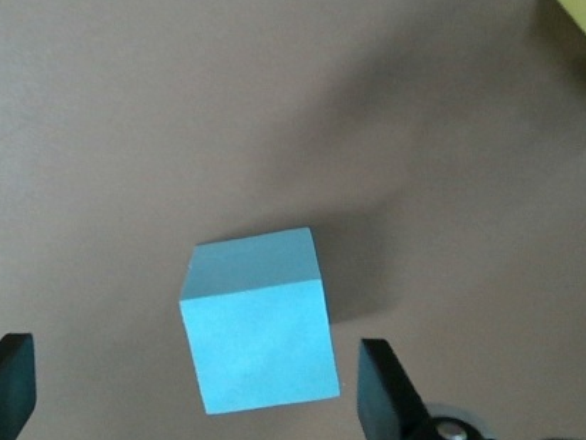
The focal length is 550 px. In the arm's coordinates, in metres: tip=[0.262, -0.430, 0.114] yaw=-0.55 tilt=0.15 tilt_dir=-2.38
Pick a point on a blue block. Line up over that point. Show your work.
Blue block: at (253, 313)
Spot straight below the gripper: (221, 221)
Gap right in the image: about 0.016 m
Gap up in the image: about -0.021 m
Image right, in the arm's axes = (cos(yaw), sin(yaw)) = (cos(-0.55), sin(-0.55)) = (0.853, -0.523)
Image up, in the arm's axes = (-sin(yaw), cos(yaw)) = (0.523, 0.853)
Move = gap right * image right + gap up * image up = 0.016 * (0.853, -0.523) + (-0.021) * (0.523, 0.853) = (0.003, -0.026) m
Goal = tip + move = (0.262, -0.430) + (0.003, -0.026) = (0.265, -0.456) m
Distance to move = sqrt(0.003^2 + (-0.026)^2) = 0.026 m
Lined up already (within 0.02 m)? 0.026 >= 0.02, so no
